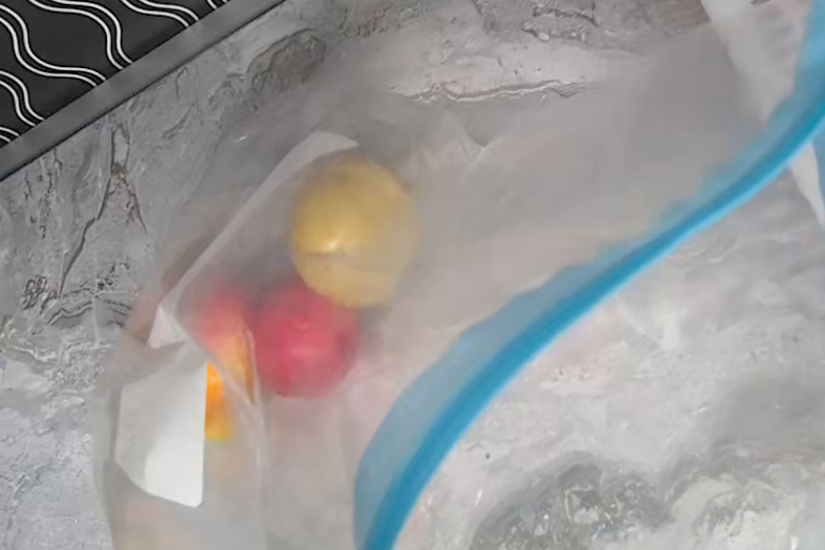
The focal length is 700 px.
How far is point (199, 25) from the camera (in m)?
0.484
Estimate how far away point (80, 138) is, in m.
0.481
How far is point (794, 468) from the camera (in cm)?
31.1
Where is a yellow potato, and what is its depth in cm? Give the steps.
Position in the image: (353, 227)
Endpoints: (320, 294), (384, 165)
Size in the image = √((384 − 320)² + (294 − 165)²) = 144 px
True size ≈ 7.5 cm
Depth = focal length × true size / size in the image = 700 × 7.5 / 144 = 36.5 cm
